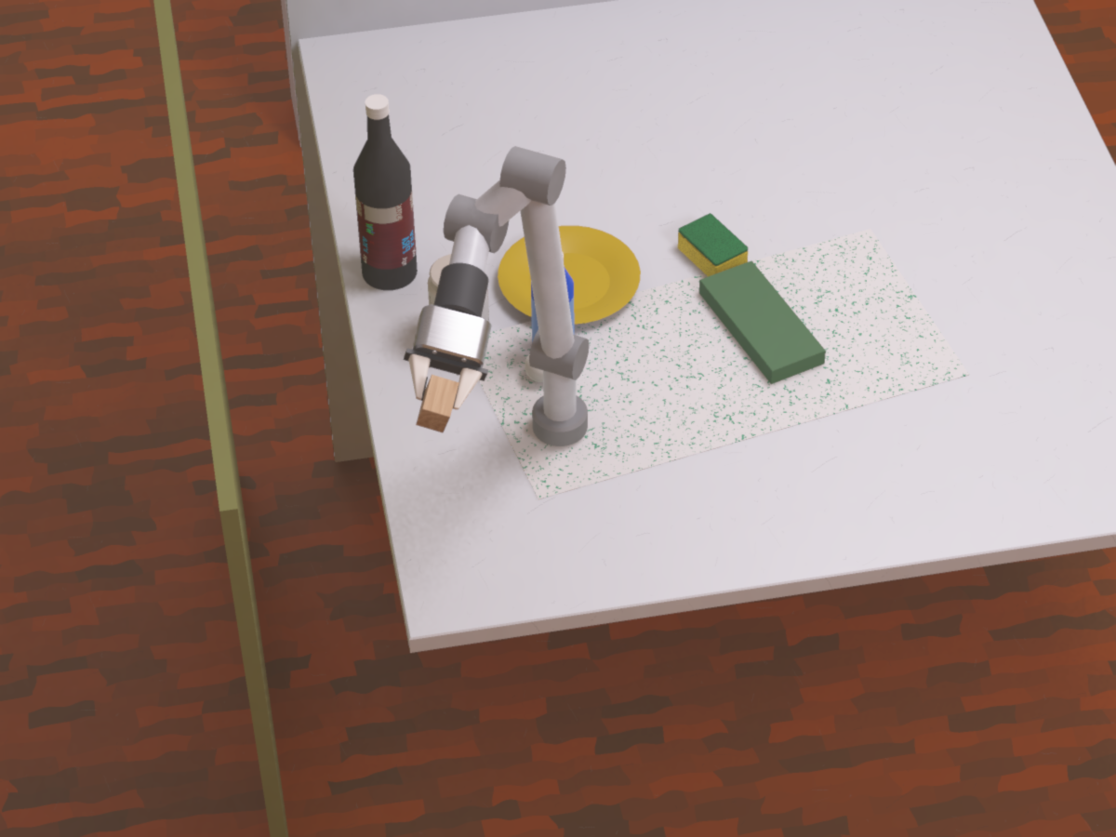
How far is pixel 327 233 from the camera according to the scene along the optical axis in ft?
13.907

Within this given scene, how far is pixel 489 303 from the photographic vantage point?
11.664 feet

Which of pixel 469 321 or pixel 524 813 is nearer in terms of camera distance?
pixel 469 321

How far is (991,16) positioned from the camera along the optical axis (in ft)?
13.020

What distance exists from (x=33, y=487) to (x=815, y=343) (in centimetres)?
170.7

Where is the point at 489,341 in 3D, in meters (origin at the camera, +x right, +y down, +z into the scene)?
(-0.091, -0.102, 3.504)

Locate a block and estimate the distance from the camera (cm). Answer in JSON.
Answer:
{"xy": [437, 404], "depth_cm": 288.6}

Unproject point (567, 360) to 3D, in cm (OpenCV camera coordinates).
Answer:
(1.2, -7.2, 326.4)

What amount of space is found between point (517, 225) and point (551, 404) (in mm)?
413

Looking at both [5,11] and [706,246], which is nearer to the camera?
[706,246]

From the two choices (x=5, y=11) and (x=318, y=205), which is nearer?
(x=318, y=205)

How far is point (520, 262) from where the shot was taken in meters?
3.592

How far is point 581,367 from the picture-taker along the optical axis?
10.830 feet

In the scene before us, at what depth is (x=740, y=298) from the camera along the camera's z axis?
351.8cm

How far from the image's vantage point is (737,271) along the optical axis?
355.5cm

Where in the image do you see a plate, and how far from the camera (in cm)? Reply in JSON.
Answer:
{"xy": [589, 268], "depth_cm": 359.3}

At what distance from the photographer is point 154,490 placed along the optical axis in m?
4.591

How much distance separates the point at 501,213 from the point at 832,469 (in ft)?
2.027

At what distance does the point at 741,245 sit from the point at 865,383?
274 millimetres
